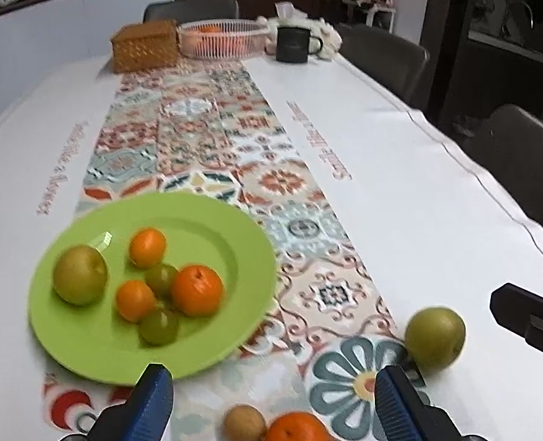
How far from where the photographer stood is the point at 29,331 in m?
0.267

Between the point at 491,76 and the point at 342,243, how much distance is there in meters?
2.187

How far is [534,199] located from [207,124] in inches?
20.18

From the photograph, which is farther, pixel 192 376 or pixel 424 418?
pixel 192 376

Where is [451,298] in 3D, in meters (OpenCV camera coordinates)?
(0.171, 0.069, 0.323)

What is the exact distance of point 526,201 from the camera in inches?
18.49

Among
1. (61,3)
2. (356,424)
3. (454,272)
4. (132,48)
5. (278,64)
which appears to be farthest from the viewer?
(61,3)

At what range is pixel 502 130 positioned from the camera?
1.709 ft

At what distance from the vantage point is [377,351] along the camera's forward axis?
274 millimetres

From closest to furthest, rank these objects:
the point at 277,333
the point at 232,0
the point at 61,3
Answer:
the point at 277,333
the point at 232,0
the point at 61,3

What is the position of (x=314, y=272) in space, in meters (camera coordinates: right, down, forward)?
(0.039, 0.046, 0.339)

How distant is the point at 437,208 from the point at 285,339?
0.906 ft

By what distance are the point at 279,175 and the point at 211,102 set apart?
0.924 feet

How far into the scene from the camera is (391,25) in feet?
6.444

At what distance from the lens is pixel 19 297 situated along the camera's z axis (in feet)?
0.969

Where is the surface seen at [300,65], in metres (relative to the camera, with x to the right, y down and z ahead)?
(0.073, -0.399, 0.906)

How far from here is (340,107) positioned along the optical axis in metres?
0.679

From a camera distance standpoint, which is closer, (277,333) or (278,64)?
(277,333)

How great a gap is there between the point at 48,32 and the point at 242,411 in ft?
6.751

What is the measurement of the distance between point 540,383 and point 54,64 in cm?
219.0

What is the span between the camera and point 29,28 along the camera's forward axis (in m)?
1.469

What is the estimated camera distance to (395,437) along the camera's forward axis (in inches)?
3.47

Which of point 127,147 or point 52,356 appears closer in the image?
point 52,356
